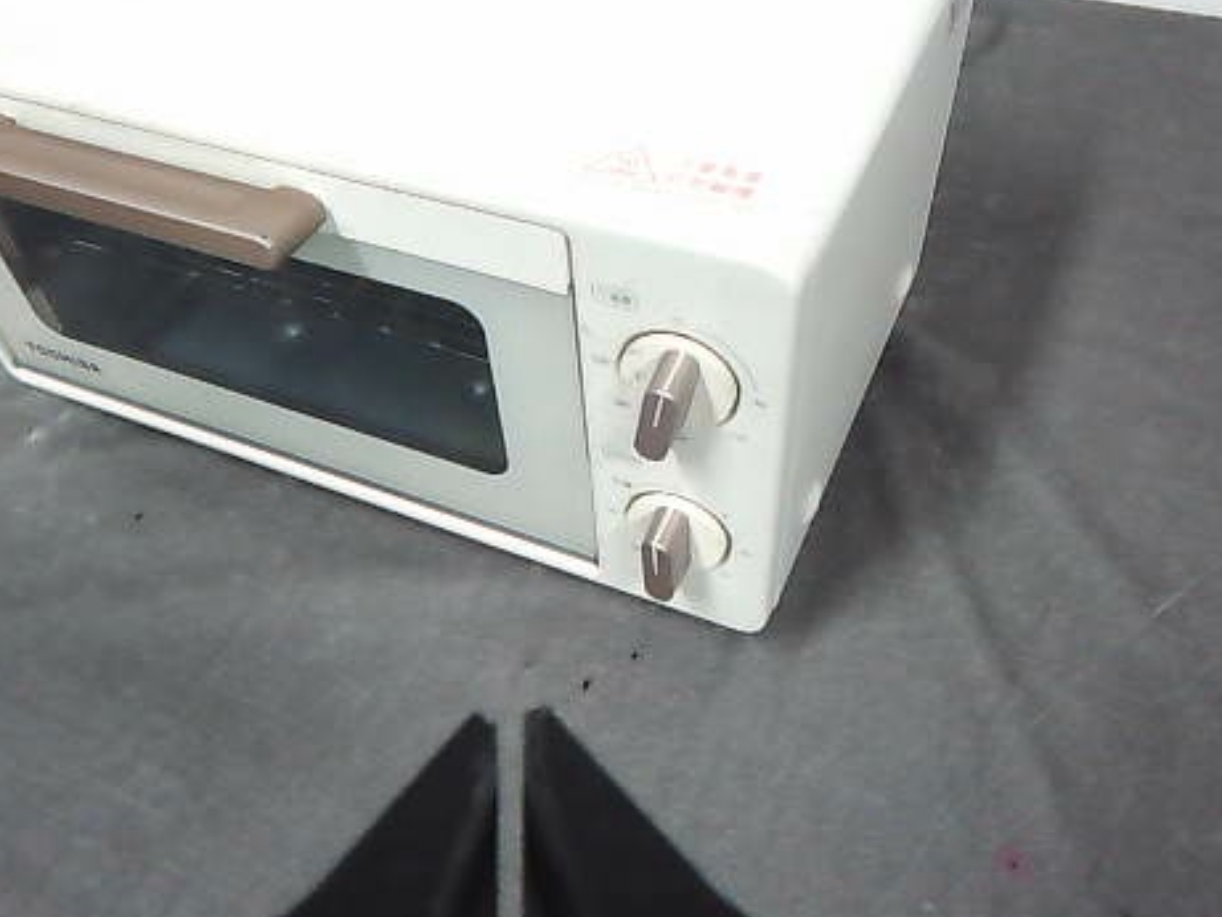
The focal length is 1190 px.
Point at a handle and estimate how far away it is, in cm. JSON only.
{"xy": [245, 223], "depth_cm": 34.6}
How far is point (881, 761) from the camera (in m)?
0.424
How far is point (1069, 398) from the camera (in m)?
0.515
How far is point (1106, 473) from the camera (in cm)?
48.9
